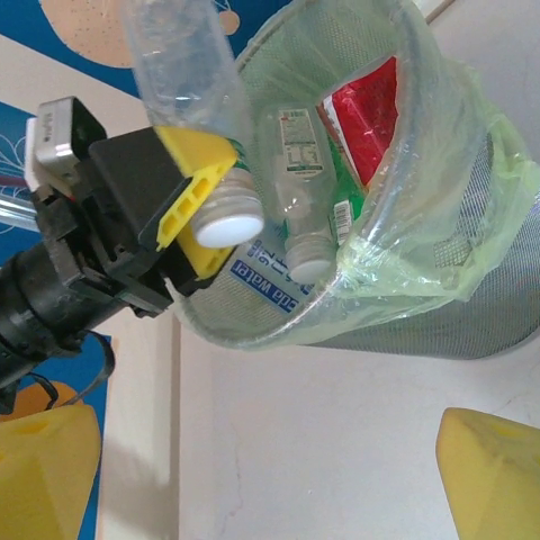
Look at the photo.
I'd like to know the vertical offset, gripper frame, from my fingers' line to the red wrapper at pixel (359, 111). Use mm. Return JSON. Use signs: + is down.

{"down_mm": -41}

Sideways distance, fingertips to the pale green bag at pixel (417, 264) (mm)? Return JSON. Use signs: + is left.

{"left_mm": -77}

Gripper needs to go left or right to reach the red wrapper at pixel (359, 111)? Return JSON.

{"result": "right"}

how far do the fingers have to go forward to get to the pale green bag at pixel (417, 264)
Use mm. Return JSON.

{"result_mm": 135}

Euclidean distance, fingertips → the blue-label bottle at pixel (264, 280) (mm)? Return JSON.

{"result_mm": 288}

